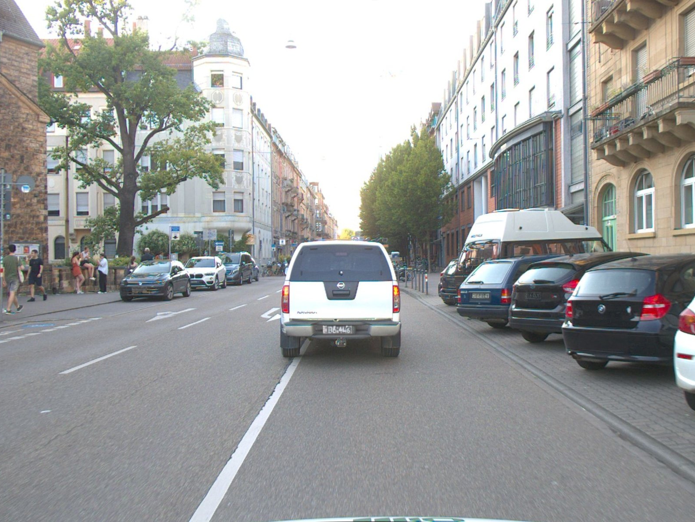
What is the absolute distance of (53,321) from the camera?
17.9 m

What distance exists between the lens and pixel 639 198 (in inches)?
879

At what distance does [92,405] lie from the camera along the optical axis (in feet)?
24.4

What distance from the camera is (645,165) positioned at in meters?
21.2

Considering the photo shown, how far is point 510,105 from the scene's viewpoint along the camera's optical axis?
41.9 metres

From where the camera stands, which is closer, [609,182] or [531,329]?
[531,329]

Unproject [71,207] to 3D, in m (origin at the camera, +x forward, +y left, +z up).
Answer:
(63.15, 24.50, 4.55)

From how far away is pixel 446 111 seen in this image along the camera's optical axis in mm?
71719

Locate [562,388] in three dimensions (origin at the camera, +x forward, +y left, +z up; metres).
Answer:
(8.36, -2.59, -1.46)

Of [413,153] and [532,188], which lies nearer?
[532,188]

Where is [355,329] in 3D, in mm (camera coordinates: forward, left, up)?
(9819, -122, -919)

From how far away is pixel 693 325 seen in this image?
21.1ft

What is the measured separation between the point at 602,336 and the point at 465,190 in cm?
5229

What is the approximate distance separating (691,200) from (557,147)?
43.6 ft

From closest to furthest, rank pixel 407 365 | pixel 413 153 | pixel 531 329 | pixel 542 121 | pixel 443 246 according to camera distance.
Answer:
pixel 407 365 → pixel 531 329 → pixel 542 121 → pixel 413 153 → pixel 443 246

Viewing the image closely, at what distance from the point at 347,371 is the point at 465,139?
5268 centimetres

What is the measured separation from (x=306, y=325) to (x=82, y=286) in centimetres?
2309

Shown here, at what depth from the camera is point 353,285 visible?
982cm

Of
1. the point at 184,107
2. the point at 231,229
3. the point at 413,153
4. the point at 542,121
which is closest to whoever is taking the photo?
the point at 542,121

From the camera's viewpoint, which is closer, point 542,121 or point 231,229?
point 542,121

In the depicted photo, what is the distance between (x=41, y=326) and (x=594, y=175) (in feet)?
65.7

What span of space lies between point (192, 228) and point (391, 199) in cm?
1849

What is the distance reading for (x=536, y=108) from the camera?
117 ft
